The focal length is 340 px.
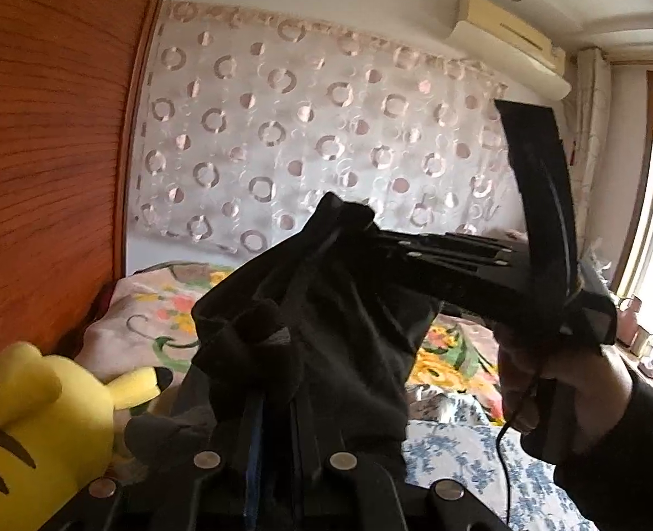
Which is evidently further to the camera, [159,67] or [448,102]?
[448,102]

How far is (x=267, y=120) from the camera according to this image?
5.679 ft

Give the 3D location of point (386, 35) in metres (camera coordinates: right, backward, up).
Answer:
(0.387, -1.625, 1.323)

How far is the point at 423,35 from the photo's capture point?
1632 millimetres

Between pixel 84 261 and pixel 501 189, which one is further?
pixel 501 189

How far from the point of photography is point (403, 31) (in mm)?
1621

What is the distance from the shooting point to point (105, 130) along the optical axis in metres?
0.709

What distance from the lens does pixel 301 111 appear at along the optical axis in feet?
5.681

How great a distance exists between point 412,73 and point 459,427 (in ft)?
6.180

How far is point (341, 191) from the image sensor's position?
1.900 meters

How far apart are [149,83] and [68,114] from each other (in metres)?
1.343

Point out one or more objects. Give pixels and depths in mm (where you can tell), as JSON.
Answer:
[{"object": "yellow plush toy", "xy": [27, 438], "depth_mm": 238}, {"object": "wooden wardrobe", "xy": [27, 173], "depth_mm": 445}, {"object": "black pants", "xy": [314, 328]}, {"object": "blue-patterned sheet", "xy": [480, 472], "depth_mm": 322}]

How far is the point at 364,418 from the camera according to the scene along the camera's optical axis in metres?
0.140

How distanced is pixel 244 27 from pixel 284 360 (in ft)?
6.636

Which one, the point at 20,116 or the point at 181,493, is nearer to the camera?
the point at 181,493

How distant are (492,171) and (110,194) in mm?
1993

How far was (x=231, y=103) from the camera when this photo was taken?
1.677m

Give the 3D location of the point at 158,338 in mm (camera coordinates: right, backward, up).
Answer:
(-366, -676, -155)
